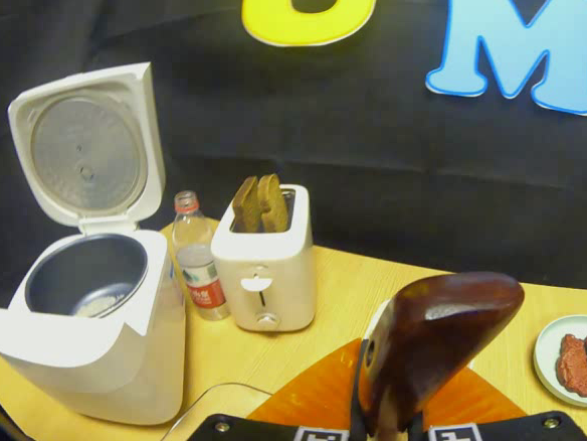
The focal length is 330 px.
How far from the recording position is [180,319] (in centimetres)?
39.1

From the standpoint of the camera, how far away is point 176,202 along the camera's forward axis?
0.394 meters

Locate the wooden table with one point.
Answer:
(341, 290)

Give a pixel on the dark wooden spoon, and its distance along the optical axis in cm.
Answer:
(441, 325), 5.5 cm

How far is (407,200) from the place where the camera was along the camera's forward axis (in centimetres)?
60.6

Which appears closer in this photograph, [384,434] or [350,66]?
[384,434]

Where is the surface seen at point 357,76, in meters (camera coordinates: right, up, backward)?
(0.104, 0.301, -0.535)

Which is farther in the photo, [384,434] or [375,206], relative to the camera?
[375,206]

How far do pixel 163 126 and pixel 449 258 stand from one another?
2.498 ft

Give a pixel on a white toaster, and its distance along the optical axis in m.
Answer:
(265, 265), 0.364 m

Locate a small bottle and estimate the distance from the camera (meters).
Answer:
[198,255], 0.407 meters

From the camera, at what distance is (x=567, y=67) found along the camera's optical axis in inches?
14.31

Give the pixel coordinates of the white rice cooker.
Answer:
(89, 340)

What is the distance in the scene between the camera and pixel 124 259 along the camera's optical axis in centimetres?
41.0

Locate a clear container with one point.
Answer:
(190, 426)

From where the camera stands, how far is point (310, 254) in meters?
0.432

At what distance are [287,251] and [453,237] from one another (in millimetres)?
404

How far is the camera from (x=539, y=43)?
36.9cm

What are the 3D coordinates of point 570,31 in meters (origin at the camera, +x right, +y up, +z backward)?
(0.469, 0.400, -0.326)

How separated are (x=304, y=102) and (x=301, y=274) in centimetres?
39.2

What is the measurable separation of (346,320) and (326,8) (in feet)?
2.009

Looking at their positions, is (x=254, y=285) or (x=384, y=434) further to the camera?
(x=254, y=285)

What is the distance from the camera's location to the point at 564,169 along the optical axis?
44.4 centimetres
